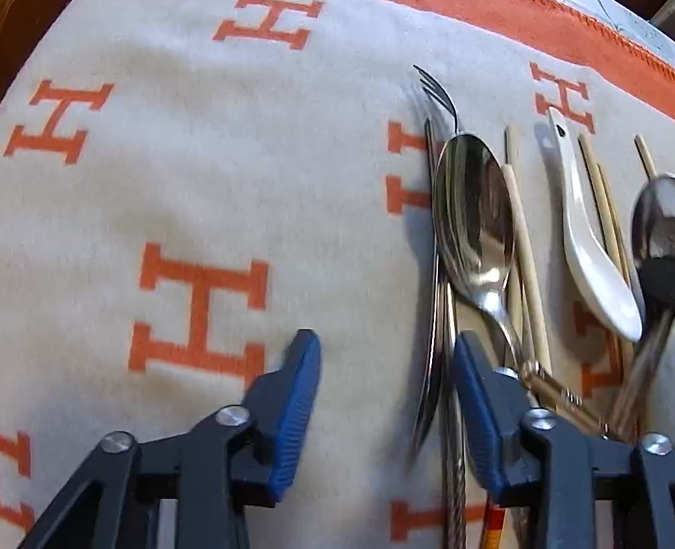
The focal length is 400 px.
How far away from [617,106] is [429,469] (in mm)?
257

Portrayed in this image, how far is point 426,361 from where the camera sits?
0.442 feet

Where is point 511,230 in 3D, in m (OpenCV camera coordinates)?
(0.066, -0.016, 0.142)

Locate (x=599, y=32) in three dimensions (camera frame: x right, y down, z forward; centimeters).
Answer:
(21.8, -20.3, 23.7)

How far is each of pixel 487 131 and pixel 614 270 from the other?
0.089m

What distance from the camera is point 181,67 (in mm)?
155

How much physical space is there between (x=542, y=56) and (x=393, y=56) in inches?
4.42

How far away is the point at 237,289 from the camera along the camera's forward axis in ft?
0.435

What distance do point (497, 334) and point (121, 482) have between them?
0.131 metres

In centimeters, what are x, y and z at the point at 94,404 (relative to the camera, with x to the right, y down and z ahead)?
(-8.3, 4.5, 11.2)

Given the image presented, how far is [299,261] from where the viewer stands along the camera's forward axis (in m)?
0.139

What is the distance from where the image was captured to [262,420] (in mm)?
81

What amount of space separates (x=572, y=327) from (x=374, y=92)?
137mm

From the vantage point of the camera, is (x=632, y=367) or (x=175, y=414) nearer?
(x=175, y=414)

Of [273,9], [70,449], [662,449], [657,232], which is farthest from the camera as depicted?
[273,9]

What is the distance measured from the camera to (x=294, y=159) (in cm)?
15.1

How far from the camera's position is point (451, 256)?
136 millimetres

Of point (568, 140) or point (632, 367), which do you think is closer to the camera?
point (632, 367)

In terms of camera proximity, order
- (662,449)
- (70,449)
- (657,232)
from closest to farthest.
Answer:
(662,449) → (70,449) → (657,232)

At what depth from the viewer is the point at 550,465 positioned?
61mm

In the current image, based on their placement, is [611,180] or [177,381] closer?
[177,381]

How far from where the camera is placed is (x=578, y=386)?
5.61 inches

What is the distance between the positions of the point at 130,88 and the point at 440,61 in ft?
0.507
